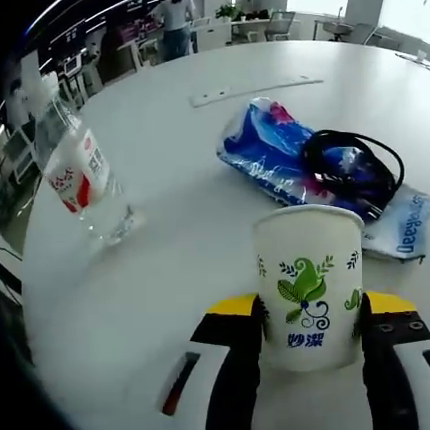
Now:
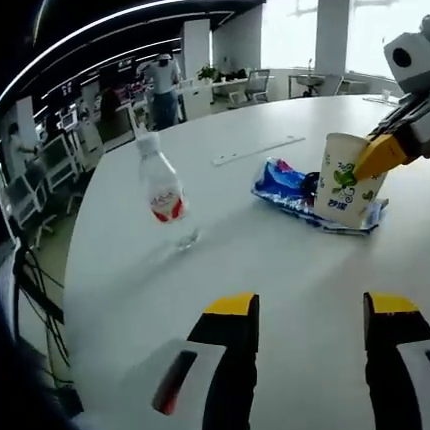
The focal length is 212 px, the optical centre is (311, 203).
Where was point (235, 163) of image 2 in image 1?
[218, 104]
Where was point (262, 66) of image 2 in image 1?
[288, 9]
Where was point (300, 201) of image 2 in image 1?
[294, 182]
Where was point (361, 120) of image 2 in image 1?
[391, 73]
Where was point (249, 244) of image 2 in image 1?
[198, 251]
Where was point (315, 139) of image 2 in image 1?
[333, 85]
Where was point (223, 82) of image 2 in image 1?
[242, 21]
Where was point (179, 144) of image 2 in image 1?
[160, 80]
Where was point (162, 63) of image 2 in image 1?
[175, 0]
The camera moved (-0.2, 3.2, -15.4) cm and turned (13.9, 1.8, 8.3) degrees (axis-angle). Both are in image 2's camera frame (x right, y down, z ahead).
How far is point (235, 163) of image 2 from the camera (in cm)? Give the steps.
Match in image 1: (218, 104)
Lens distortion: too large to triangulate
Depth ≈ 49.4 cm
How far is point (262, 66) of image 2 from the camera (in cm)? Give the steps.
Match in image 1: (288, 9)
Lens distortion: too large to triangulate
Depth ≈ 384.9 cm
